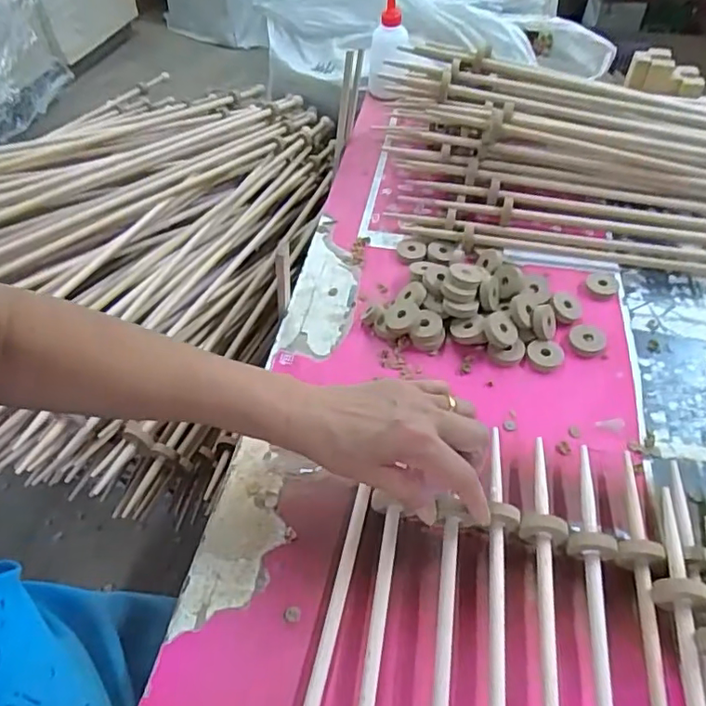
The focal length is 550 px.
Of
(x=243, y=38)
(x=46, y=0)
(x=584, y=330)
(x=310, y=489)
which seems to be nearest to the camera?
(x=310, y=489)

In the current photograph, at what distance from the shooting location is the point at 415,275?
1.936 ft

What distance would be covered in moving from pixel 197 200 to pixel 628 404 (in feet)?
2.120

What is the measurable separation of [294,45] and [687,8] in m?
1.653

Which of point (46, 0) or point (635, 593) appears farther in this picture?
point (46, 0)

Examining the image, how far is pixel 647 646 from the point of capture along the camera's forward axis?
373mm

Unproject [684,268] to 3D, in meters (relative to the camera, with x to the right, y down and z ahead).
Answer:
(0.370, -0.095, 0.618)

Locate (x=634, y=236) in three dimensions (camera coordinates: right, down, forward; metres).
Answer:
(0.324, -0.134, 0.636)

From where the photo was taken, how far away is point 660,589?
373 millimetres

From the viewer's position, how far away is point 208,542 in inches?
16.74

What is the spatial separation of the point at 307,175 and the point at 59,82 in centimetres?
178.9

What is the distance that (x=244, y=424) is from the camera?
0.374m

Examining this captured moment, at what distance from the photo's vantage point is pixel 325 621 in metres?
0.388

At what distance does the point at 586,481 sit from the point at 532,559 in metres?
0.079

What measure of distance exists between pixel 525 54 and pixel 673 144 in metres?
0.319

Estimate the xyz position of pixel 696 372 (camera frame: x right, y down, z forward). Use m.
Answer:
(0.334, 0.019, 0.539)

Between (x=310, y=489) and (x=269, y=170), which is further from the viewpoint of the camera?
(x=269, y=170)

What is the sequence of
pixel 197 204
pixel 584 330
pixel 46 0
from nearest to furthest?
pixel 584 330
pixel 197 204
pixel 46 0

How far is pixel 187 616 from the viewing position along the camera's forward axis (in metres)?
0.393

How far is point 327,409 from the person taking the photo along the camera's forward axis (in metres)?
0.375

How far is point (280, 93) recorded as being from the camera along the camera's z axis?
100.1cm

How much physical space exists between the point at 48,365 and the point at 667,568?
17.43 inches
